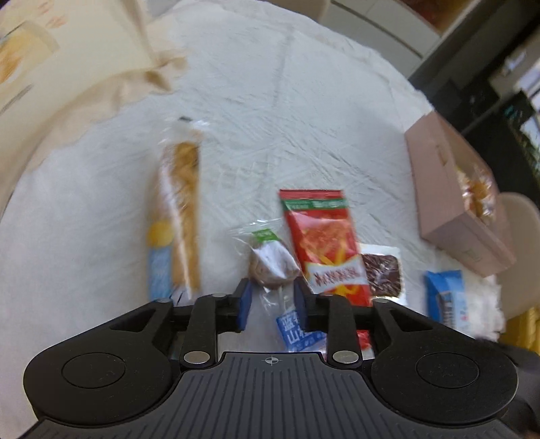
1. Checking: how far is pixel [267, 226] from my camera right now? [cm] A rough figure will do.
20
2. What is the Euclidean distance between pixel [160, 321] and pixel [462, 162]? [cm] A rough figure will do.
49
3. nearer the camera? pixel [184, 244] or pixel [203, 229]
pixel [184, 244]
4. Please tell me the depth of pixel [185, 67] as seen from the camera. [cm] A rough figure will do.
24
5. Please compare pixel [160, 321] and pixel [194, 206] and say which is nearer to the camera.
pixel [160, 321]
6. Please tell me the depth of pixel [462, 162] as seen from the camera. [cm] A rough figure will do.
35
